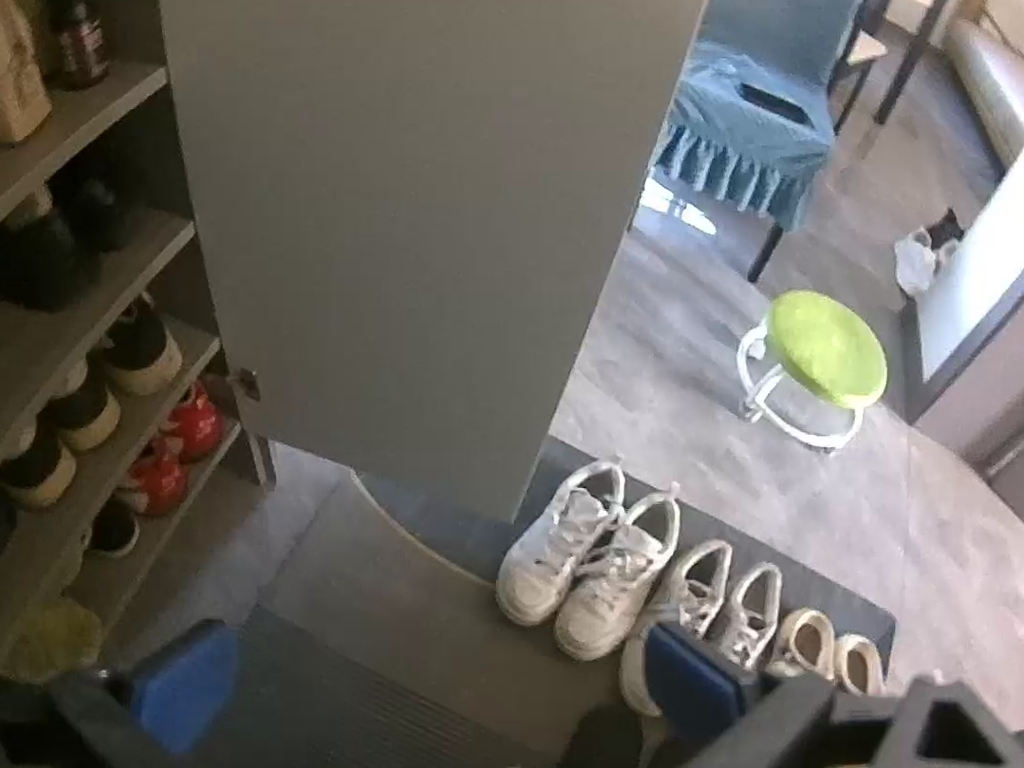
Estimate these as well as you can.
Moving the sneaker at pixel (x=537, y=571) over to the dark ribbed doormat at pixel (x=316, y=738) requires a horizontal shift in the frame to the left.
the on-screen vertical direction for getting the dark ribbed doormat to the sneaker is up
